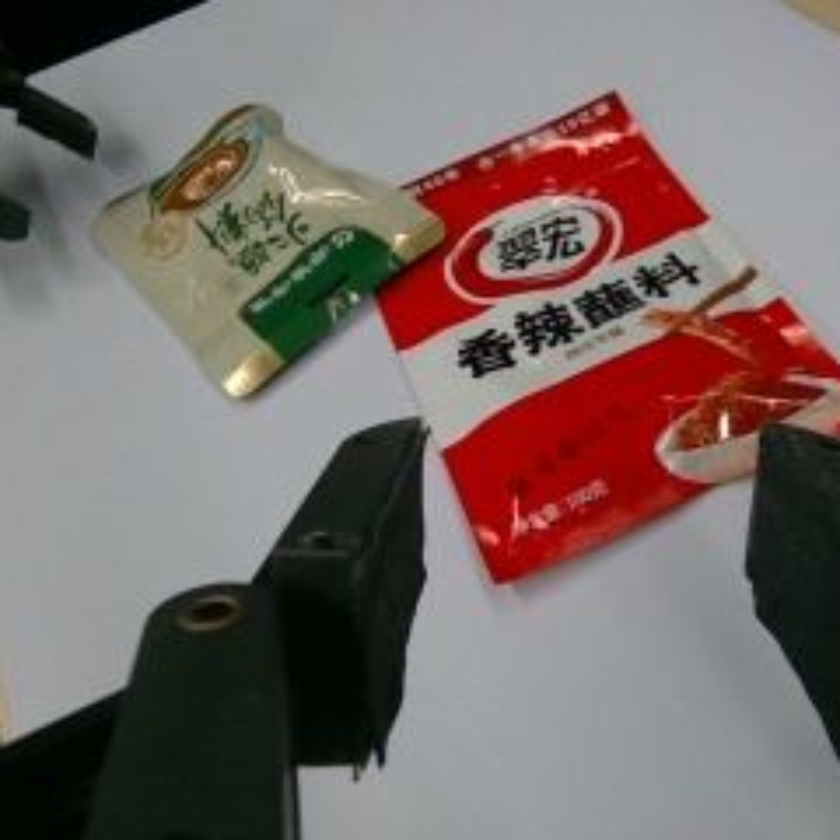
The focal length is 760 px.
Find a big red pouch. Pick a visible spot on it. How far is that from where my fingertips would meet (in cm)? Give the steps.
Where the fingertips would meet: pixel (574, 464), depth: about 11.2 cm
Big red pouch: pixel (603, 348), depth: about 31.4 cm
Forward = object depth - fingertip depth = 31.4 - 11.2 = 20.2 cm
Right of the fingertips: about 2.8 cm
Down from the fingertips: about -3.6 cm
Distance = sqrt(forward^2 + right^2 + down^2) = sqrt(20.2^2 + 2.8^2 + (-3.6)^2) = 20.7 cm
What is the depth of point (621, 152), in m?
0.39
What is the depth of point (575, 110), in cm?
40.5
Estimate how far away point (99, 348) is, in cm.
37.7
